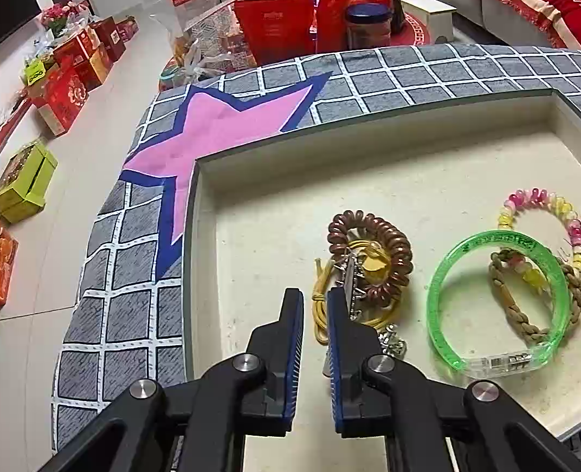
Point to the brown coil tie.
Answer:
(370, 246)

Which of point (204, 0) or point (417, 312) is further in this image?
point (204, 0)

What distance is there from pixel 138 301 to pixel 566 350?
0.253m

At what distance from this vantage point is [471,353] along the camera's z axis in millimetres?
139

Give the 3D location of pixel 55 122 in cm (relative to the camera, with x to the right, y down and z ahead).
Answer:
(-140.4, -63.1, 153.2)

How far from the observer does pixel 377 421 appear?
0.067 metres

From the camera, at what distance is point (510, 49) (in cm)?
28.4

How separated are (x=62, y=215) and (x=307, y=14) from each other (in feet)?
4.087

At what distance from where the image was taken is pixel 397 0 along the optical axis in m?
0.683

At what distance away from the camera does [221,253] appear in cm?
20.7

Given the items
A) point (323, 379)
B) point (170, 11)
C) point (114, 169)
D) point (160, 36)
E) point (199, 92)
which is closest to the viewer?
point (323, 379)

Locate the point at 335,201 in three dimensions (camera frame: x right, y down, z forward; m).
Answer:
(0.028, -0.021, 0.208)

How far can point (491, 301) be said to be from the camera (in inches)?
5.89

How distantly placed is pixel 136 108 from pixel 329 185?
5.532ft

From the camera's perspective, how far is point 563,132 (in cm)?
19.4

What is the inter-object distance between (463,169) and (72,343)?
29.5cm

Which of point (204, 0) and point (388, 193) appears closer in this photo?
point (388, 193)

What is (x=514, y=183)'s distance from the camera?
18.6 centimetres
